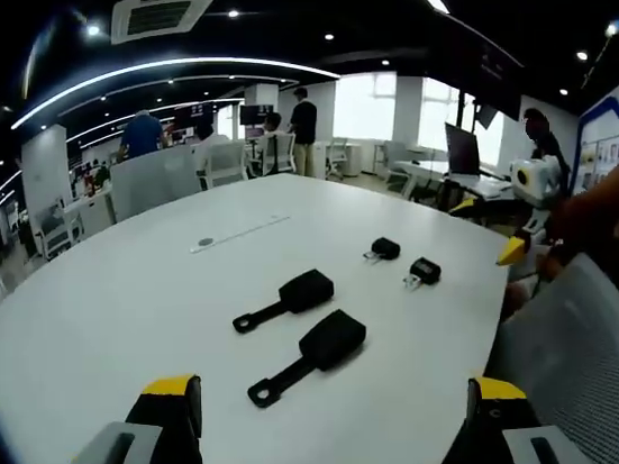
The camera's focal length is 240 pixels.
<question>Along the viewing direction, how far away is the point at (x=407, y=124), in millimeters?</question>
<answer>Estimated at 4232 millimetres.</answer>
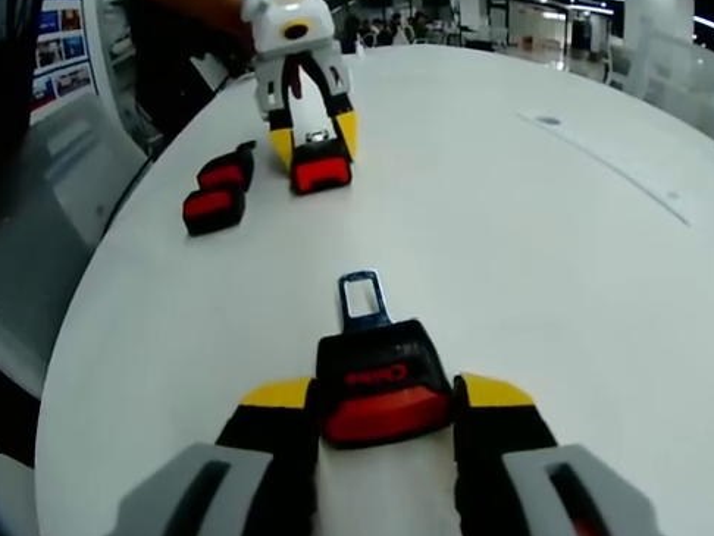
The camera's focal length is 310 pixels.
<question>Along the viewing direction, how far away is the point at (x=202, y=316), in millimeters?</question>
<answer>Estimated at 177 millimetres.</answer>
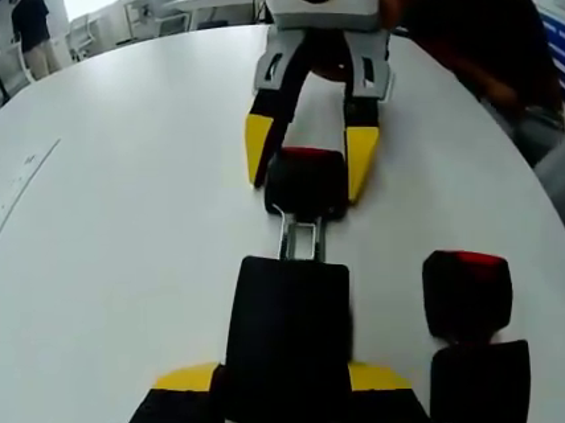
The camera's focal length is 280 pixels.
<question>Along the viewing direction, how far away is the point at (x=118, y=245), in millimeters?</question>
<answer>Estimated at 161 millimetres.</answer>
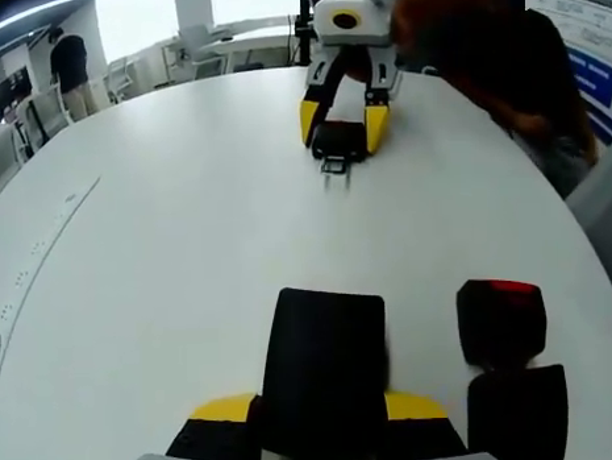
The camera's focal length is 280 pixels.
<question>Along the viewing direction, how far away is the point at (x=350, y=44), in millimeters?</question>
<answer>Estimated at 251 millimetres.</answer>
